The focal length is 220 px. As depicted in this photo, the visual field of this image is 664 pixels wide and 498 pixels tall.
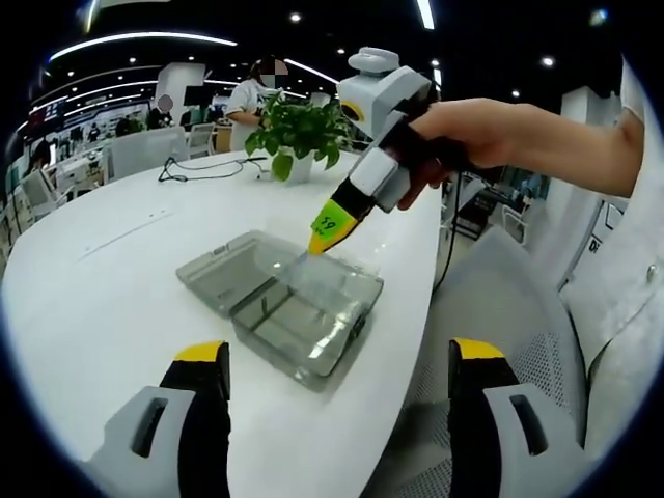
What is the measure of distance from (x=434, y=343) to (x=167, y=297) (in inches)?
14.68

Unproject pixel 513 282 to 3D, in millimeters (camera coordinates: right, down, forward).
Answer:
(230, 46, 215)

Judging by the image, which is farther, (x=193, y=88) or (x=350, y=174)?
(x=193, y=88)

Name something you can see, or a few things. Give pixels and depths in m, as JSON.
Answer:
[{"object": "box", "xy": [311, 342], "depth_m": 0.231}]

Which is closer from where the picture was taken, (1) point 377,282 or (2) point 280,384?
(2) point 280,384

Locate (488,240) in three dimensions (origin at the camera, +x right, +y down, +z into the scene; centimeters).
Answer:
(25.5, -1.2, 30.6)

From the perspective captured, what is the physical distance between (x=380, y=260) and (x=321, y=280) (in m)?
0.14

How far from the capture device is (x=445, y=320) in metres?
0.28

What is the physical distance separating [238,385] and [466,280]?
1.134ft

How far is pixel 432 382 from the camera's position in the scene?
0.21 meters

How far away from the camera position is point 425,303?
32.4cm

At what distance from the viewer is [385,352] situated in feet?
0.78

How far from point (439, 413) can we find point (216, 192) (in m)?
0.69

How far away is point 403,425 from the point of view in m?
0.16

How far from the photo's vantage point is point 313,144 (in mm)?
639

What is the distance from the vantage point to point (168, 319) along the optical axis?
0.20 m

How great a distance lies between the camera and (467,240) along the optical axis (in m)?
2.58

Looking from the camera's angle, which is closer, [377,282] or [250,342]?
[250,342]
